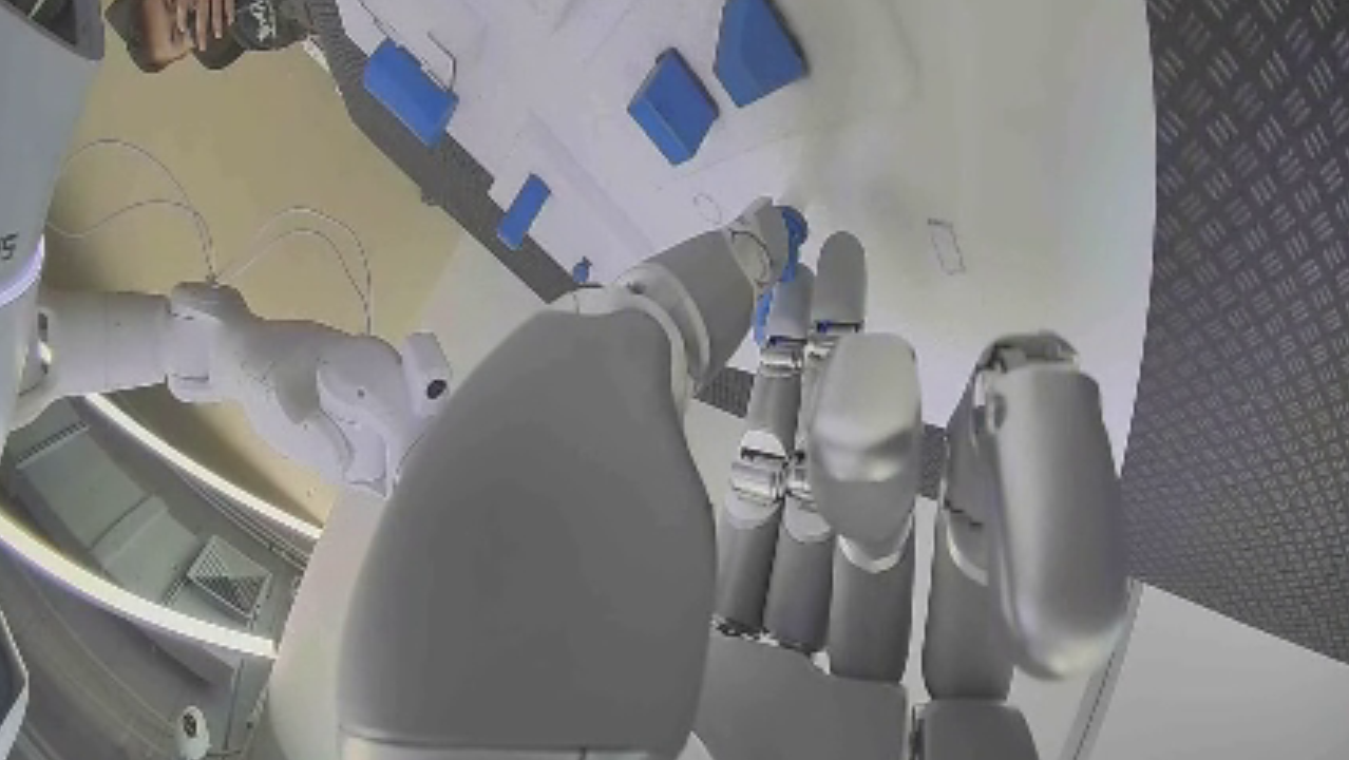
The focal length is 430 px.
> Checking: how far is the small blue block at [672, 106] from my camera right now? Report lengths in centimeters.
11.5 centimeters
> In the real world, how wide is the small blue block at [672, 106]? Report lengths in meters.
0.021 meters
